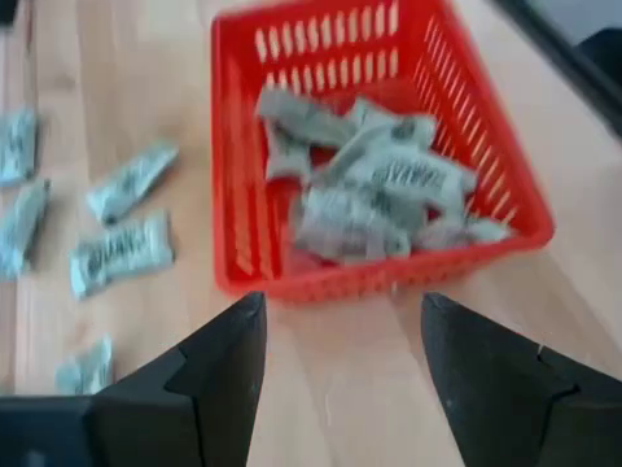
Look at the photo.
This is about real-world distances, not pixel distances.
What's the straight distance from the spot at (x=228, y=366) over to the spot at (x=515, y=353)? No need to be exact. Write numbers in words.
forty-nine millimetres
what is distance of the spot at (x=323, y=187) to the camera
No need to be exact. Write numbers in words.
one hundred ninety-eight millimetres
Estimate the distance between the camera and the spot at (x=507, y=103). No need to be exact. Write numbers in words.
two hundred thirty-one millimetres
